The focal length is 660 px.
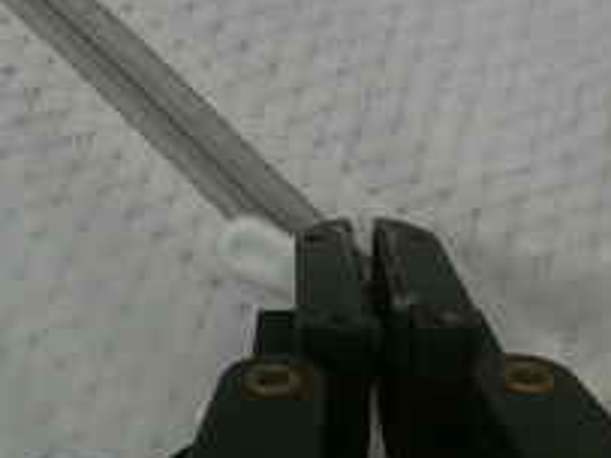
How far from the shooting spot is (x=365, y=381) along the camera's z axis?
0.073 m

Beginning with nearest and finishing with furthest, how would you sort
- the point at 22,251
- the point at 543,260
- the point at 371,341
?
1. the point at 371,341
2. the point at 543,260
3. the point at 22,251

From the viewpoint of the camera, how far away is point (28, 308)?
4.63 inches

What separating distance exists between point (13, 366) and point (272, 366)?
0.218 ft

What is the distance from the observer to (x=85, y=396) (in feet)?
0.355

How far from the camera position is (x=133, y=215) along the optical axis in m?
0.118

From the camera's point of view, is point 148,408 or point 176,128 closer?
point 148,408

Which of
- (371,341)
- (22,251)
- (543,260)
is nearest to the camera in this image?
(371,341)

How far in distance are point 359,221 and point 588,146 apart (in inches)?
1.79

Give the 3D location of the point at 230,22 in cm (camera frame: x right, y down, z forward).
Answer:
(-1.6, -4.4, 14.2)

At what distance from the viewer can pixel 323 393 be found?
0.065 m

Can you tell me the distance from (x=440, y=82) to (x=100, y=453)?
94 mm

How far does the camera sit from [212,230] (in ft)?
0.369

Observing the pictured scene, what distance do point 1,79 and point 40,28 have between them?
15 millimetres

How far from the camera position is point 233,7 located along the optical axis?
0.145 meters

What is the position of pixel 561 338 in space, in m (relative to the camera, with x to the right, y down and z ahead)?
(0.038, 0.016, 0.096)

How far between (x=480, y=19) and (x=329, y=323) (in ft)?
0.298

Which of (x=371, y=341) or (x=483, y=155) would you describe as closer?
(x=371, y=341)

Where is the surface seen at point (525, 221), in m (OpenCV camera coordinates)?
(0.035, -0.001, 0.104)

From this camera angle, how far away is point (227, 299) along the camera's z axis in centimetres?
10.7

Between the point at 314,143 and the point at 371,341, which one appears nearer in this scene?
the point at 371,341

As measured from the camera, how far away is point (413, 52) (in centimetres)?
13.8

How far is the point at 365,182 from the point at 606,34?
2.25 inches
